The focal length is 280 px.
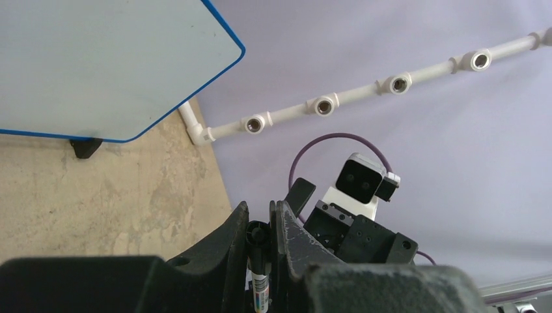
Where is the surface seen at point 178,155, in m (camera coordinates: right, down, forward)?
(-0.203, -0.007, 0.554)

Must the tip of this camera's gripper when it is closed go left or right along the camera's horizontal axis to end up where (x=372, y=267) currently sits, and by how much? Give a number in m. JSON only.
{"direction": "right", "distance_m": 0.019}

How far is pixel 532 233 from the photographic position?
2.201 ft

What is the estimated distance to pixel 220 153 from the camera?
30.98 inches

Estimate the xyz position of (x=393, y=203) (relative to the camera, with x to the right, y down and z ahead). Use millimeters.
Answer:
(292, 115, 719)

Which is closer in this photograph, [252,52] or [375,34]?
[375,34]

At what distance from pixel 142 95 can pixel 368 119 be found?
1.825ft

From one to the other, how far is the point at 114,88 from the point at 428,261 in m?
0.769

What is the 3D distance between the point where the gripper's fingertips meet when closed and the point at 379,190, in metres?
0.187

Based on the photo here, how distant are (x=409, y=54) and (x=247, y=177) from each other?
0.523 meters

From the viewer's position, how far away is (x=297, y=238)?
0.304ft

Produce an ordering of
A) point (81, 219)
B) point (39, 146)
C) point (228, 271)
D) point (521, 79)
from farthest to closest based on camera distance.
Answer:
point (521, 79) → point (81, 219) → point (39, 146) → point (228, 271)

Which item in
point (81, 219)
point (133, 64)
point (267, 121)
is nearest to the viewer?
point (133, 64)

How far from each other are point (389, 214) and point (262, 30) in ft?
1.932

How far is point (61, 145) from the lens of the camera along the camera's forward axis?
31.1cm

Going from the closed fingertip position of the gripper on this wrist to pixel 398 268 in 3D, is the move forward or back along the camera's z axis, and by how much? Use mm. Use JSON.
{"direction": "back", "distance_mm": 115}

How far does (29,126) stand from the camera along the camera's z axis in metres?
0.250

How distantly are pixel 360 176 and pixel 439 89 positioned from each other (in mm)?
526

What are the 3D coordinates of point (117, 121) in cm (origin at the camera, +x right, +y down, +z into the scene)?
(-19.1, -4.4, 32.5)

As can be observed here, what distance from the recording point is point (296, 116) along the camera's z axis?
59.3 centimetres

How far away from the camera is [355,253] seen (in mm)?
263

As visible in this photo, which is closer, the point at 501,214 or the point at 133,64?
the point at 133,64

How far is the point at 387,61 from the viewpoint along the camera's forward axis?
697mm

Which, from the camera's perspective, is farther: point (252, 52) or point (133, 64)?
point (252, 52)

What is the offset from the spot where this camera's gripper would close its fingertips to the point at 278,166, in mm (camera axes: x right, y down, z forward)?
(4, -4, 616)

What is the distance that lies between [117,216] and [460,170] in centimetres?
73.5

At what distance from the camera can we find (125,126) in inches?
13.64
